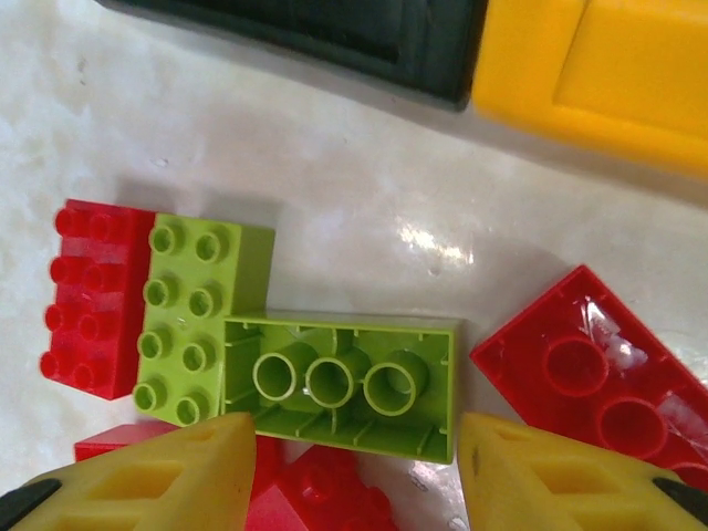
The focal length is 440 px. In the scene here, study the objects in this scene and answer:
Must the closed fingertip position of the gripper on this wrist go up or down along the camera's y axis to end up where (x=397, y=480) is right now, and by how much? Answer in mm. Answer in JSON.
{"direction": "down", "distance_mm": 27}

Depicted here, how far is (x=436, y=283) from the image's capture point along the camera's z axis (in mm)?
124

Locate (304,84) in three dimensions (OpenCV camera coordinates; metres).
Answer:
(-0.016, -0.059, 0.138)

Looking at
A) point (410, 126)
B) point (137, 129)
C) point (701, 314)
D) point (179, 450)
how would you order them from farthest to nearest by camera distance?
point (137, 129) → point (410, 126) → point (701, 314) → point (179, 450)

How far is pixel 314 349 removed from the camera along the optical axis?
0.397 feet

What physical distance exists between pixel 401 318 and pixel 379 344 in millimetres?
13

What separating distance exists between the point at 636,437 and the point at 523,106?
0.235 ft

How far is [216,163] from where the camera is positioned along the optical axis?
0.490ft

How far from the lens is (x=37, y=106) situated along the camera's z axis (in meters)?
0.180

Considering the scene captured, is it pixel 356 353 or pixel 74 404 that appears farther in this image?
pixel 74 404

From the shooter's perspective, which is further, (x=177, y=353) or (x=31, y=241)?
(x=31, y=241)

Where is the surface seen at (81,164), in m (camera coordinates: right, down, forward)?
(-0.108, -0.042, 0.171)

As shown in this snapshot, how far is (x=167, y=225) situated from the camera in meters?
0.131

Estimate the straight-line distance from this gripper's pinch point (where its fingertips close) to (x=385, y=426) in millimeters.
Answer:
25

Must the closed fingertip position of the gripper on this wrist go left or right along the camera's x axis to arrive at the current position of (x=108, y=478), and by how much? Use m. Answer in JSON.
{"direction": "left", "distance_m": 0.038}

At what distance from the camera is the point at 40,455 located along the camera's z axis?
18.0cm

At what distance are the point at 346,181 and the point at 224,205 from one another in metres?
0.045

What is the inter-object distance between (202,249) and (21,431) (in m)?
0.135

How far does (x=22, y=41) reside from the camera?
0.597ft

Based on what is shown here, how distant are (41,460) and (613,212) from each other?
0.750ft

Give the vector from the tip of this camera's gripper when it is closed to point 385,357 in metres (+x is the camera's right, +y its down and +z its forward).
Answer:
(0.008, -0.012, 0.021)

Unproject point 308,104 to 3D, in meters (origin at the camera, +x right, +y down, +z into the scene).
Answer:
(-0.015, -0.052, 0.138)

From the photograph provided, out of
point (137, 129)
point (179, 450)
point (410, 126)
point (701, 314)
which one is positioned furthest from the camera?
point (137, 129)

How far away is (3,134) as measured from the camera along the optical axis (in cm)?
18.7

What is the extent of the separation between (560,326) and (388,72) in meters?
0.066

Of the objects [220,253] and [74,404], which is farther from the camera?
[74,404]

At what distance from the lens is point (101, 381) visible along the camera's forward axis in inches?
5.65
